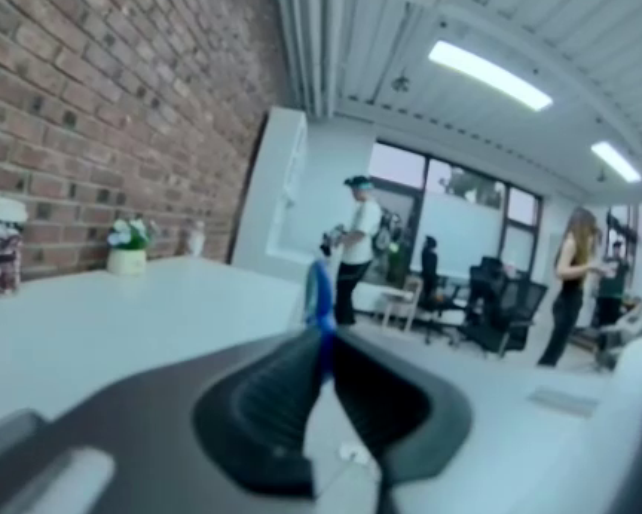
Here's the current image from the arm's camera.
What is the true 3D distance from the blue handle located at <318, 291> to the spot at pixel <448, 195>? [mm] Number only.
3698
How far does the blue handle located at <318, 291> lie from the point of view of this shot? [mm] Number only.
120
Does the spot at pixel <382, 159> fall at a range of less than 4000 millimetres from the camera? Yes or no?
yes
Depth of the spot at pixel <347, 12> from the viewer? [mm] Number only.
1200
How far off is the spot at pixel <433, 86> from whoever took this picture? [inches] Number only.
75.8
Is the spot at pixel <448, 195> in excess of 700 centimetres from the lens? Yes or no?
no
